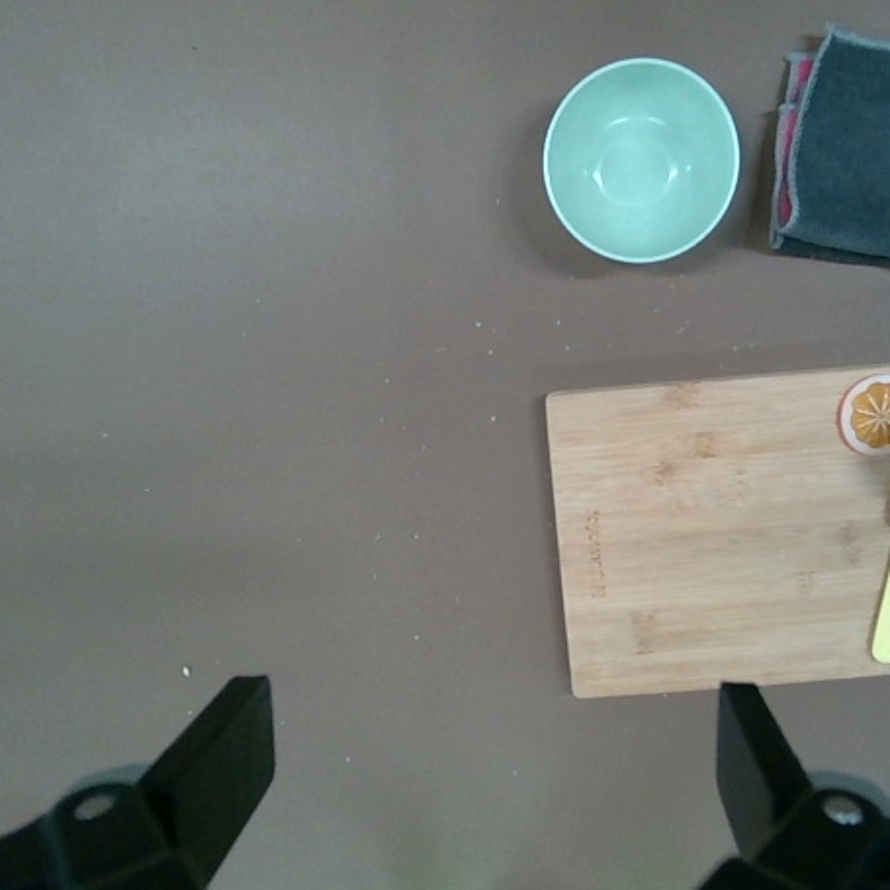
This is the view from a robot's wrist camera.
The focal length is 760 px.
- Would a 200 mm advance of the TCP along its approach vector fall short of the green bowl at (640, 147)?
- Yes
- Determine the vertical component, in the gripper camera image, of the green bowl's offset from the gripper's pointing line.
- Up: 201 mm
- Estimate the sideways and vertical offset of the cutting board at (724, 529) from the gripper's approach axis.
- Right: 139 mm; down: 61 mm
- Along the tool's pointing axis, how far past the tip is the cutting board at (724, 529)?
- 380 mm
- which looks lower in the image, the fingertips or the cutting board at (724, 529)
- The fingertips
